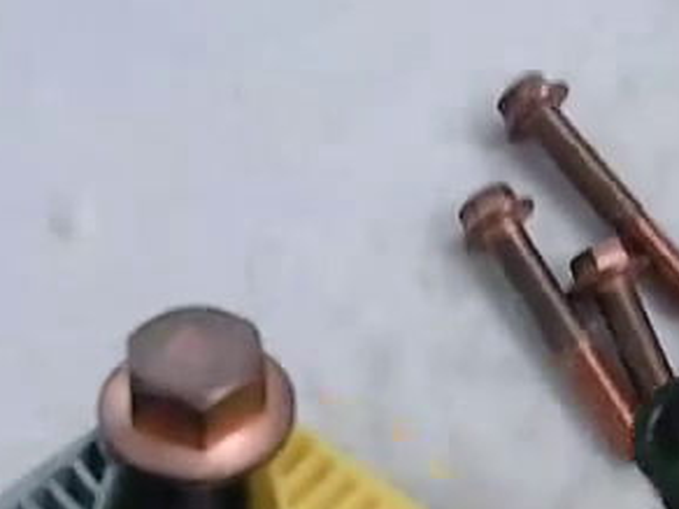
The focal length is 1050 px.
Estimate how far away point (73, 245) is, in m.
0.33
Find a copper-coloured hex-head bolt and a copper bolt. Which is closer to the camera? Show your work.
Copper-coloured hex-head bolt: at (194, 407), depth ≈ 10.7 cm
Copper bolt: at (494, 214), depth ≈ 28.5 cm
Depths: 10.7 < 28.5
Answer: copper-coloured hex-head bolt
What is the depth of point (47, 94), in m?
0.37
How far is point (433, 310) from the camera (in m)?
0.28
